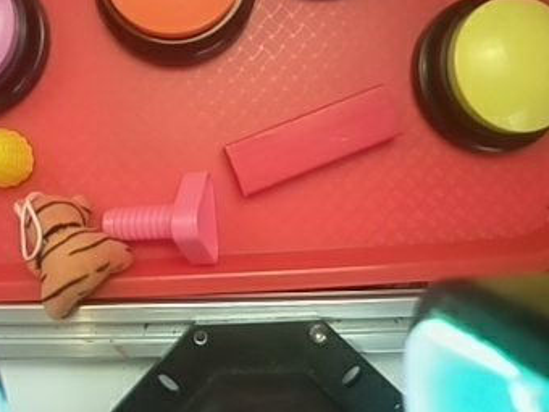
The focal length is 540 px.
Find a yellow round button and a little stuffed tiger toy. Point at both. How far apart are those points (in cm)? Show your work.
Yellow round button: pixel (507, 67), depth ≈ 26.3 cm
Little stuffed tiger toy: pixel (71, 251), depth ≈ 26.2 cm
Offset in the image plane ≈ 23.7 cm
Depth offset = 26.3 - 26.2 = 0.1 cm
Total distance = sqrt(offset in the image plane^2 + depth offset^2) = sqrt(23.7^2 + 0.1^2) = 23.7 cm
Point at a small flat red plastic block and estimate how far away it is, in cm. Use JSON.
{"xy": [314, 139], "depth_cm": 28.4}
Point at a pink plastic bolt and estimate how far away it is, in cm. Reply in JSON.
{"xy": [173, 215], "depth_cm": 25.4}
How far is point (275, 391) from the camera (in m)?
0.239
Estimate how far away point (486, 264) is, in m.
0.281
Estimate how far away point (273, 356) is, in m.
0.267
